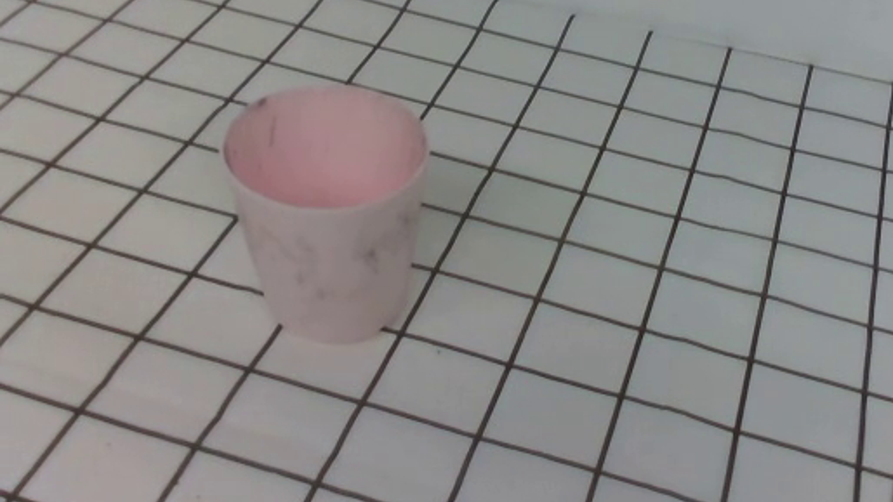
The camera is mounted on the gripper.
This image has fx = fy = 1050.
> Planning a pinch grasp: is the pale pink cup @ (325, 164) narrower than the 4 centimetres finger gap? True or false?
False
